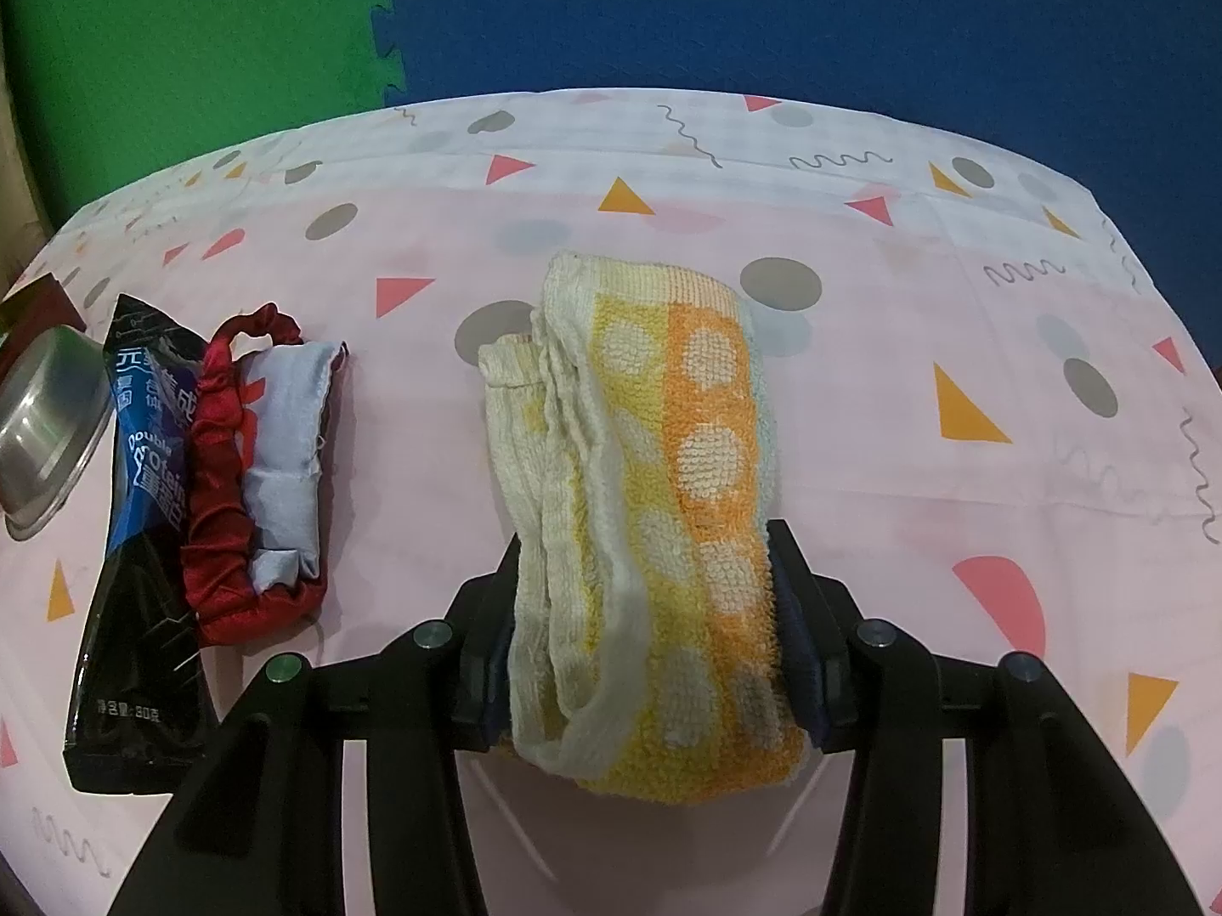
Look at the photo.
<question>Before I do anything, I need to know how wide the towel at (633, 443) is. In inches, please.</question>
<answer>2.0 inches.</answer>
